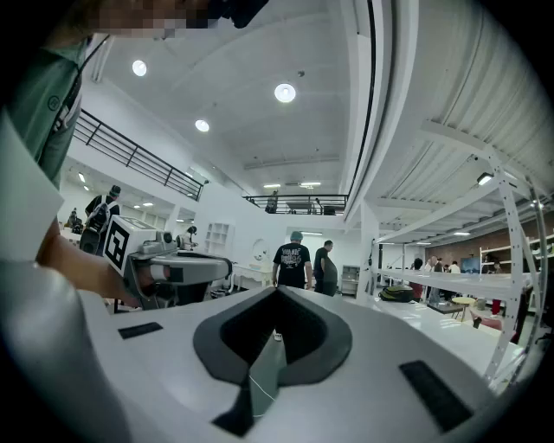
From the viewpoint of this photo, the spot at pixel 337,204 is 4829 millimeters away.
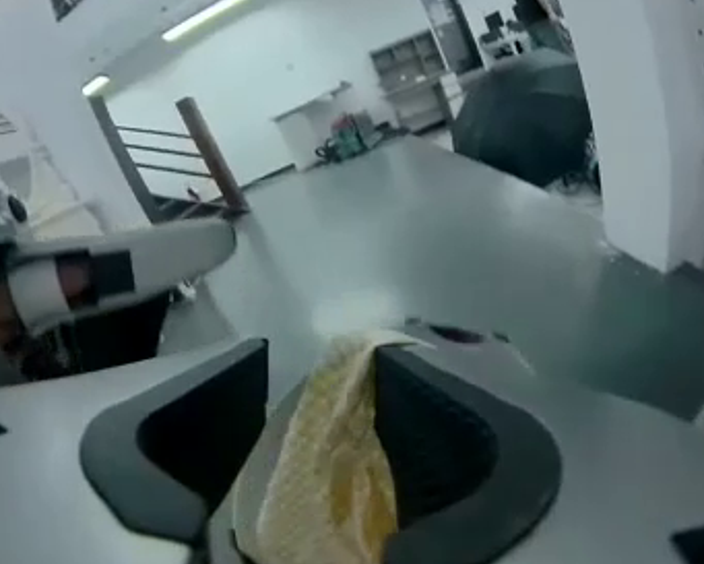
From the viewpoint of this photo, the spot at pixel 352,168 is 2675 millimeters away.
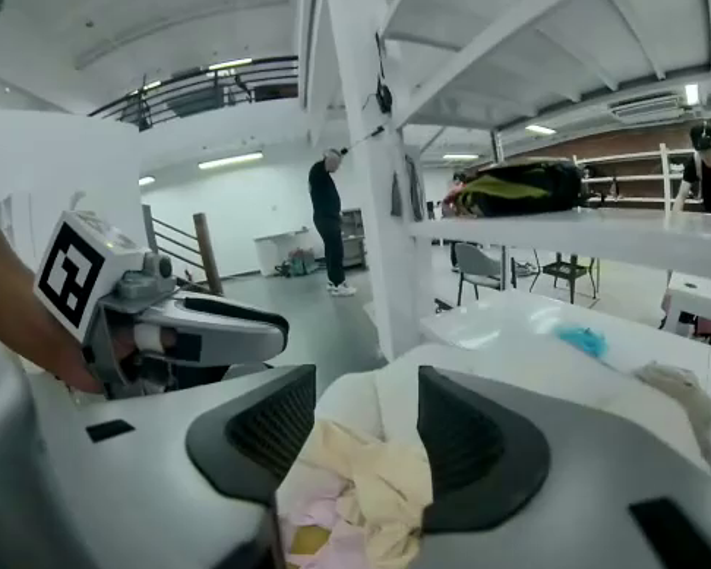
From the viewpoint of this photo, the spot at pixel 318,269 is 3869 millimeters away.
